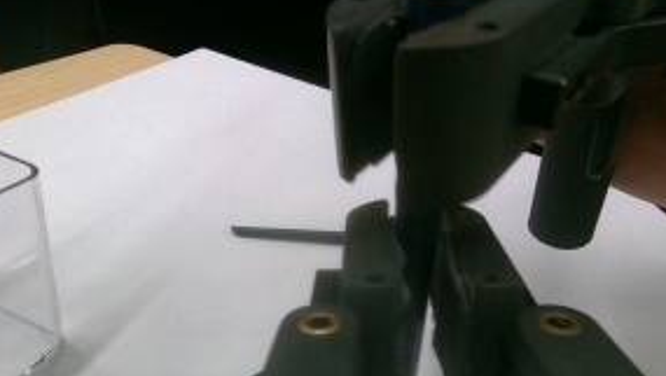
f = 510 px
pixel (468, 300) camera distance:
7.2 centimetres
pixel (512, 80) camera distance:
6.5 centimetres
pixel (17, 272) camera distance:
18.2 centimetres
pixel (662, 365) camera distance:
26.9 centimetres
